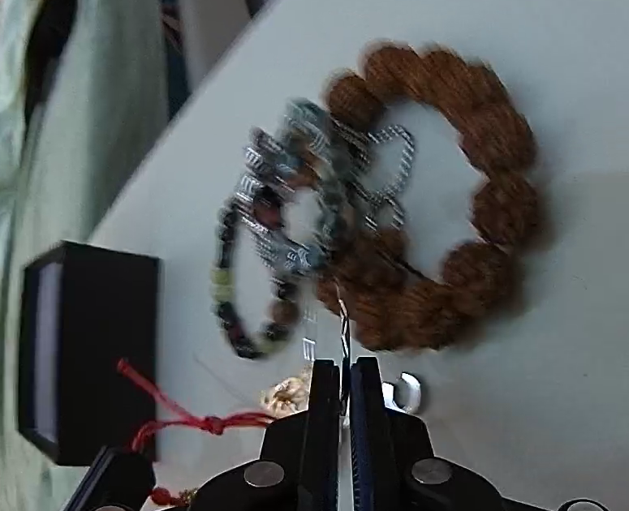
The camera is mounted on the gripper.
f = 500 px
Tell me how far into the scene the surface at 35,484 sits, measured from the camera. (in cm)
Approximately 43.5 cm.

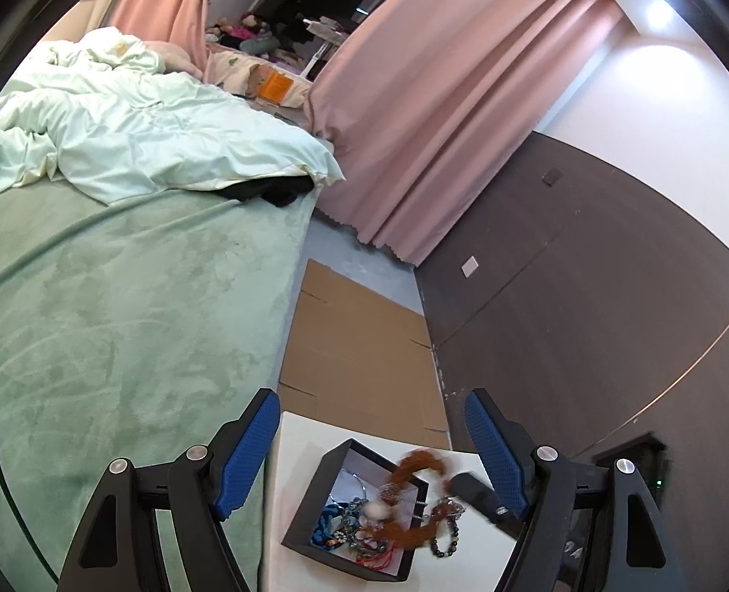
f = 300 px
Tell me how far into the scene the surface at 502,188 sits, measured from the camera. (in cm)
Approximately 137.5 cm.

